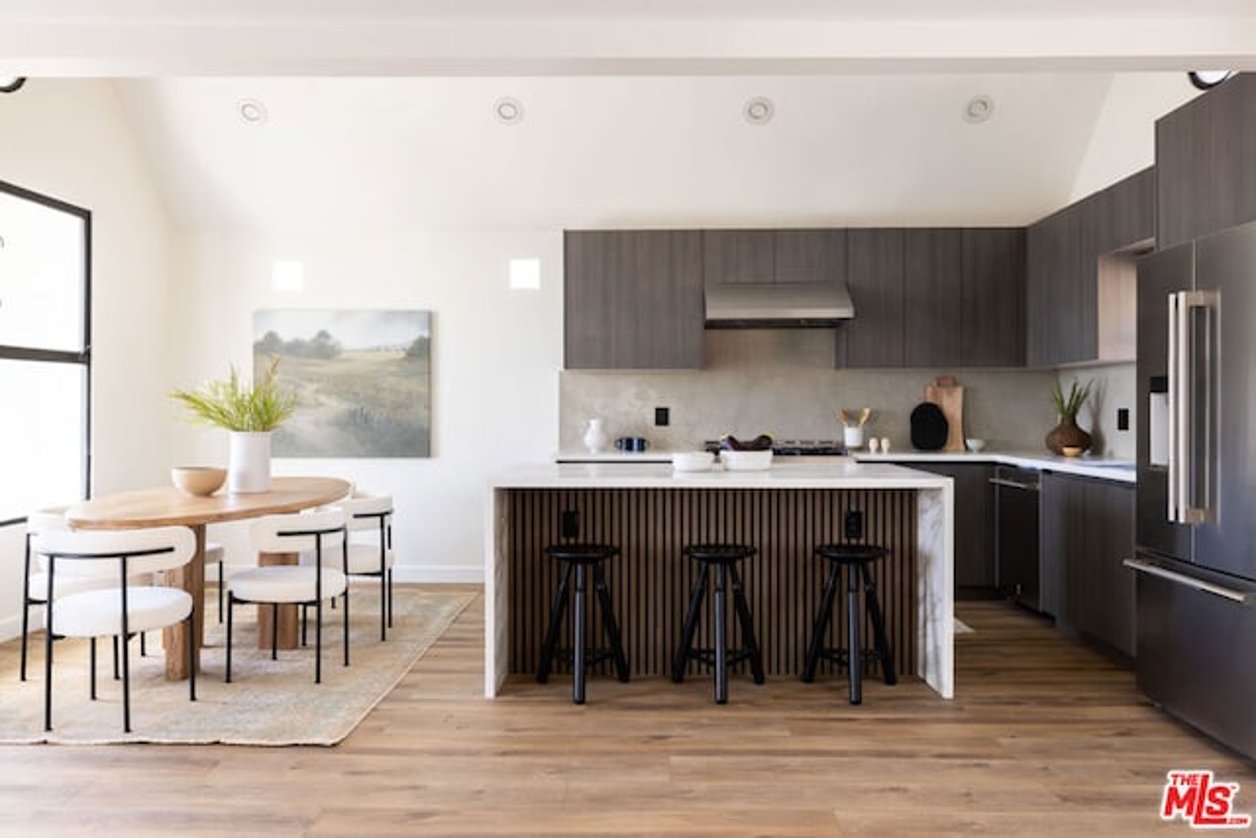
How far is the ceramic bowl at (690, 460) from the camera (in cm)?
420.9
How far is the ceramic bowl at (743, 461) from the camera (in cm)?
418.4
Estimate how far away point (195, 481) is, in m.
4.398
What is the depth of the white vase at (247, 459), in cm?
451.6
